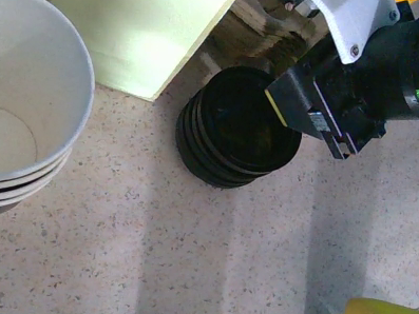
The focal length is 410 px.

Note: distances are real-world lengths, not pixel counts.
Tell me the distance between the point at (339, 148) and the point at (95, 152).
0.186 meters
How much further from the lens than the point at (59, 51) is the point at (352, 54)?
0.070 meters
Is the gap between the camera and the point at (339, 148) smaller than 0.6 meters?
Yes
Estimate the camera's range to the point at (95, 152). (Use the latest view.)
0.333 meters
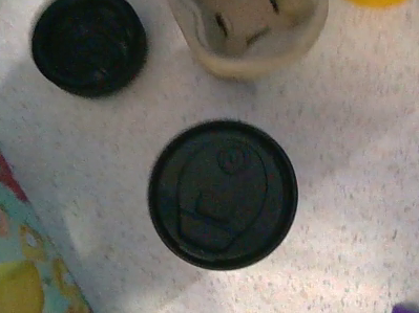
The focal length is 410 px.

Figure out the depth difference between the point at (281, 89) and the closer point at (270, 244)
0.121 meters
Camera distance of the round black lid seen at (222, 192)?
0.232 meters
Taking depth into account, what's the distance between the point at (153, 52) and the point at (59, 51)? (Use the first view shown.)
0.119 meters
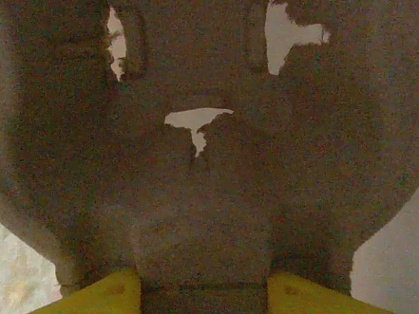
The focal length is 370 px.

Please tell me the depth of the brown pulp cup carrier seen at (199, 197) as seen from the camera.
0.090 meters
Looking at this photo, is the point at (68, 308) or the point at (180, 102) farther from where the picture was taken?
The point at (180, 102)
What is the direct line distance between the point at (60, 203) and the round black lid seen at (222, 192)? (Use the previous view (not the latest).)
0.194 meters
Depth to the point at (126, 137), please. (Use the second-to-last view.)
0.366 meters
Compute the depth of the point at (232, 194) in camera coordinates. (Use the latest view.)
0.091 meters
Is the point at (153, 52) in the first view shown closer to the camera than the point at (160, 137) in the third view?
No
